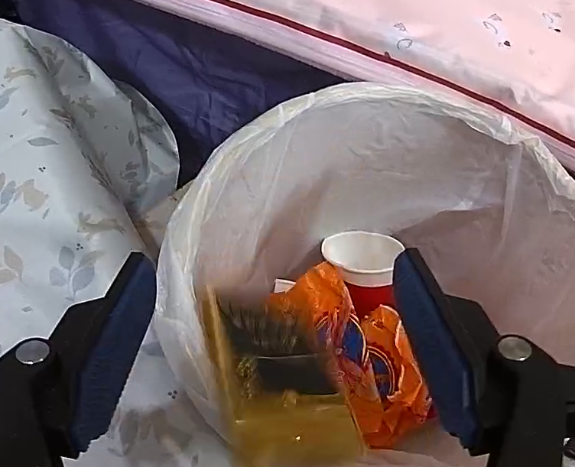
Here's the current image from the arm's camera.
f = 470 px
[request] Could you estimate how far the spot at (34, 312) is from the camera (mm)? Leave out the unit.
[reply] 218
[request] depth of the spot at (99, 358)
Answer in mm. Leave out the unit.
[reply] 82
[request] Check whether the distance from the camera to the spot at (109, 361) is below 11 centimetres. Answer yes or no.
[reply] Yes
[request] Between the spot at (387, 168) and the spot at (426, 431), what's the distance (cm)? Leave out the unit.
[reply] 19.8
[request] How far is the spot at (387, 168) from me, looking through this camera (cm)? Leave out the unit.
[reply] 34.2
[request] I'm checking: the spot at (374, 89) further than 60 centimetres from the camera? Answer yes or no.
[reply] No
